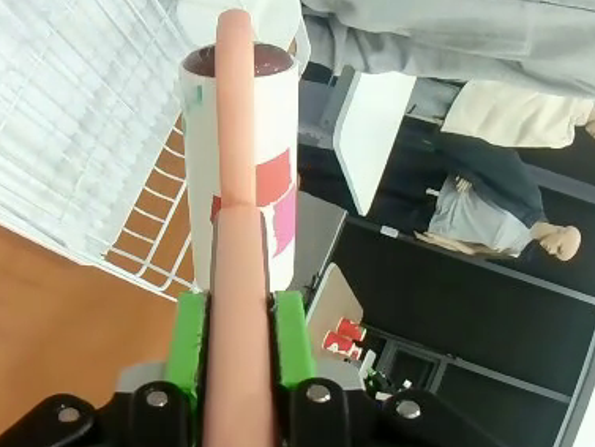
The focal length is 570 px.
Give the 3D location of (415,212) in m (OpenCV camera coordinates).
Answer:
(0.583, -0.049, 2.780)

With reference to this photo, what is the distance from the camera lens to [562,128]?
78.22 inches

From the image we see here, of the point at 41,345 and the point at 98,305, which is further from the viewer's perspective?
the point at 98,305

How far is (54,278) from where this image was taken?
0.536 meters

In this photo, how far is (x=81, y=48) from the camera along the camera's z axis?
46.4 centimetres

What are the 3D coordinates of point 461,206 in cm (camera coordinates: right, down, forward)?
(77.5, -7.3, 262.9)

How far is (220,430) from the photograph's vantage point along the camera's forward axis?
0.374 ft

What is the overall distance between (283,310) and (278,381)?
2.4cm

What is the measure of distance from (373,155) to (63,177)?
3.603 feet

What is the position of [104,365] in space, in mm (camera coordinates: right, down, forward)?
(-238, 183, 679)

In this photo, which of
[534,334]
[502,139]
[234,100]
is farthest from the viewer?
[534,334]

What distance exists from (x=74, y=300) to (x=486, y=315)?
14.687 feet

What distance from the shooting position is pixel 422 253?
15.884 feet

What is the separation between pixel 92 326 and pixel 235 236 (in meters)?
0.524

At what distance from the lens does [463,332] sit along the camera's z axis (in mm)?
4626

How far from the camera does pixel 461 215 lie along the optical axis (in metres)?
2.630

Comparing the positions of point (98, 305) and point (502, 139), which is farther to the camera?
point (502, 139)

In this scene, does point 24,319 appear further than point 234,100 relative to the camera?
Yes

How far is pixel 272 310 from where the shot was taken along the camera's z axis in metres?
0.147

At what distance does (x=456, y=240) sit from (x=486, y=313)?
221.0 centimetres

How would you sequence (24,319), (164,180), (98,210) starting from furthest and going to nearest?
(164,180) > (98,210) > (24,319)

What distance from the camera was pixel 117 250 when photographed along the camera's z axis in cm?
61.5

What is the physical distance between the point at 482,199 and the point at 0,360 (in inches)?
94.84
